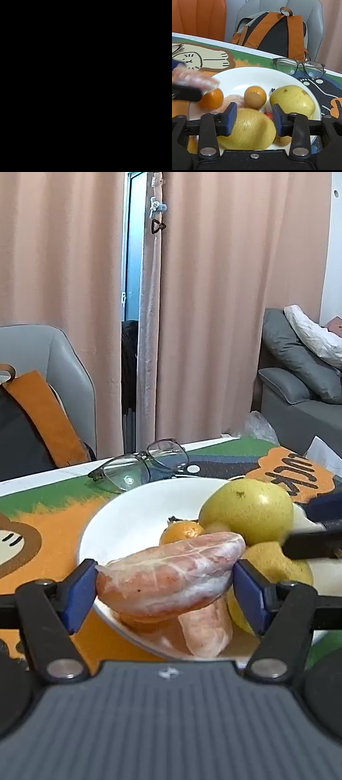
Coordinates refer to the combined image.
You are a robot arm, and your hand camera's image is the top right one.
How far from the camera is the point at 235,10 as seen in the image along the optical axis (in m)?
0.989

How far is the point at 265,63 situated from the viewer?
40.8 centimetres

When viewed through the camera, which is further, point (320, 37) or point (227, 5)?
point (227, 5)

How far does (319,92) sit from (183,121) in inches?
11.88

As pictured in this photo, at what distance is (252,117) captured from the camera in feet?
0.599

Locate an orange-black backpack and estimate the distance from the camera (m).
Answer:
(277, 32), 0.651 m

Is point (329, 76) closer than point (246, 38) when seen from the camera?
Yes

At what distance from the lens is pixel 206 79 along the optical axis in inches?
6.75

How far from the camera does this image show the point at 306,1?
67.1 cm

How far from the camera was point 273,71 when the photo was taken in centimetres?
30.7

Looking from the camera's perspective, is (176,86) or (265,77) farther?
(265,77)

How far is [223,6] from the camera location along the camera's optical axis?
89.8 cm

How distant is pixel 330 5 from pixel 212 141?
1.431 m

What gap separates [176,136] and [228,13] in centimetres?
109.2

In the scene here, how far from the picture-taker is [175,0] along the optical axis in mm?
881

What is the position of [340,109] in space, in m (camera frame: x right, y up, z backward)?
(0.169, -0.053, -0.287)

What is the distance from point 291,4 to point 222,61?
0.542m

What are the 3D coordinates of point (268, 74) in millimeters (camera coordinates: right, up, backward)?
(22, 21, -307)
